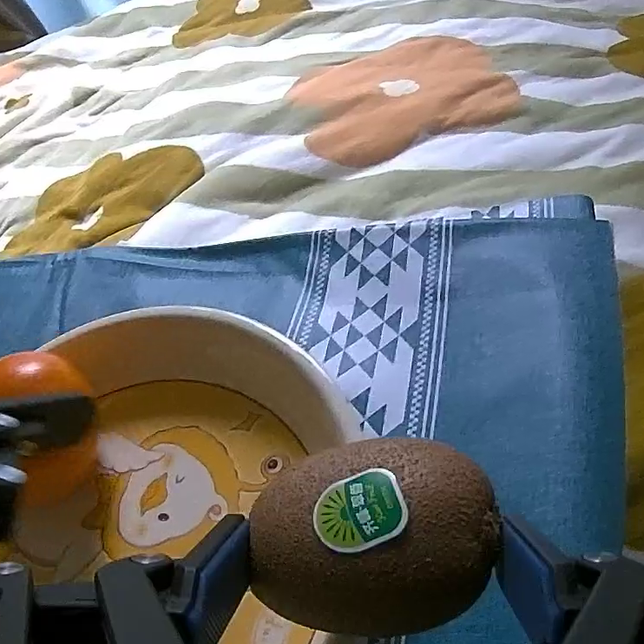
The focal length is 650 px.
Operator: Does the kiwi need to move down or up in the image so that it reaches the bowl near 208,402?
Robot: Up
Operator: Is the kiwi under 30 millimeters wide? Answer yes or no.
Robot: No
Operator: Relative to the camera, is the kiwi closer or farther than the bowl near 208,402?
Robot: Closer
